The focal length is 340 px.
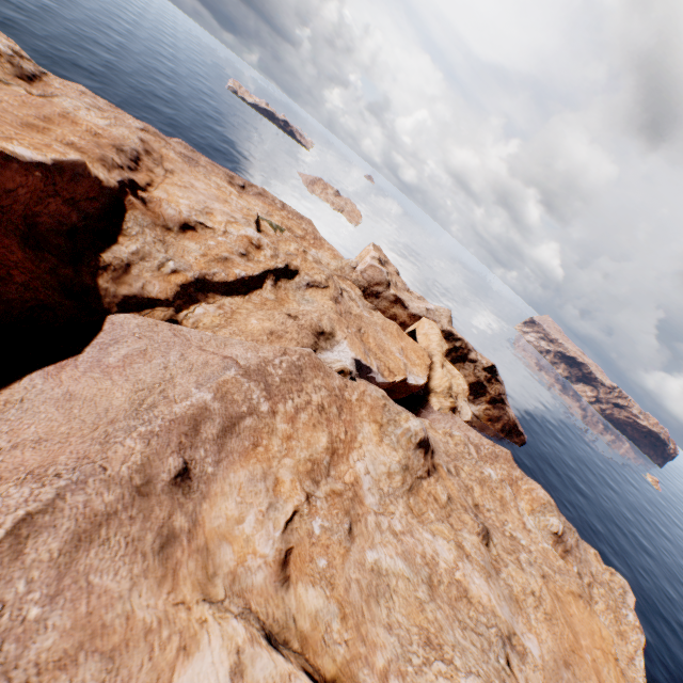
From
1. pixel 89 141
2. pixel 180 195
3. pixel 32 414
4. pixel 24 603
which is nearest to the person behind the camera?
pixel 24 603

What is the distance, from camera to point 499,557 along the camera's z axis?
25812mm

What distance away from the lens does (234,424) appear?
1822 cm

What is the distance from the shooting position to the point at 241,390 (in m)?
19.9

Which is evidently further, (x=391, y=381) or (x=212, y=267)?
(x=391, y=381)

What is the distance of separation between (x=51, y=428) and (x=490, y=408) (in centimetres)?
7162

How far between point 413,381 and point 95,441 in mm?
34294

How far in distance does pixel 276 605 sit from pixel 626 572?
81171 mm

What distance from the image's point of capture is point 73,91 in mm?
34625

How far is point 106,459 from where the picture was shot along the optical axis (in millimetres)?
13469

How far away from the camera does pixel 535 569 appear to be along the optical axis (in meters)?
25.6

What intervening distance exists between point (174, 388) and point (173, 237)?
60.7 feet

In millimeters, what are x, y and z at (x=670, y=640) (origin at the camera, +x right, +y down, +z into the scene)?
(53987, 49088, 56000)

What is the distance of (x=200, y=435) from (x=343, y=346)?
1779 cm

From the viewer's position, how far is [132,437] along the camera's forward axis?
48.1 ft

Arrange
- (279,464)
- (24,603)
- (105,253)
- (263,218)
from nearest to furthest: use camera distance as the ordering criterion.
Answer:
(24,603), (279,464), (105,253), (263,218)

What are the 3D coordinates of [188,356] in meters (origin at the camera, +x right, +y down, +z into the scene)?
(-9.47, 0.96, 21.12)

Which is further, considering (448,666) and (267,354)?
(267,354)

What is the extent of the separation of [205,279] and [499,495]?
1354 inches

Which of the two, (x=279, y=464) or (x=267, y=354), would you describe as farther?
(x=267, y=354)

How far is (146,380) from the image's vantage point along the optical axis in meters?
18.7

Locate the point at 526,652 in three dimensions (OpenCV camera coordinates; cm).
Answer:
(1095, 1839, 2019)

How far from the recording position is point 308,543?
1745cm
